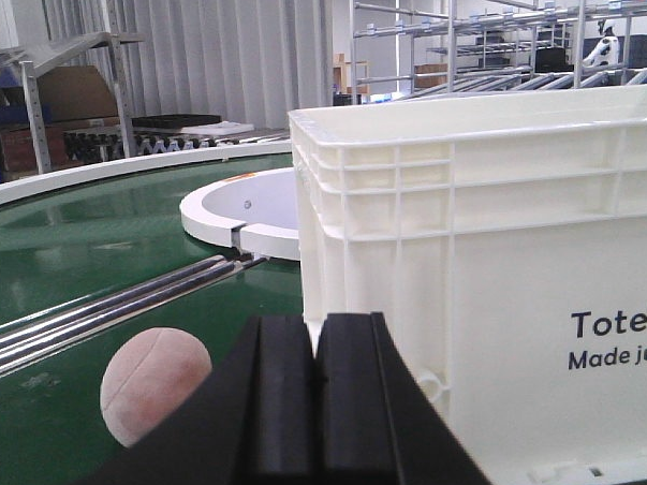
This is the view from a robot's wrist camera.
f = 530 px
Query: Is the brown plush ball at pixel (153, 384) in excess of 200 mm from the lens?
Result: yes
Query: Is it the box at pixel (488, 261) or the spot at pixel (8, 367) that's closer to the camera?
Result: the box at pixel (488, 261)
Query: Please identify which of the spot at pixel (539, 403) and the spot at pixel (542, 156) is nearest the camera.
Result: the spot at pixel (542, 156)
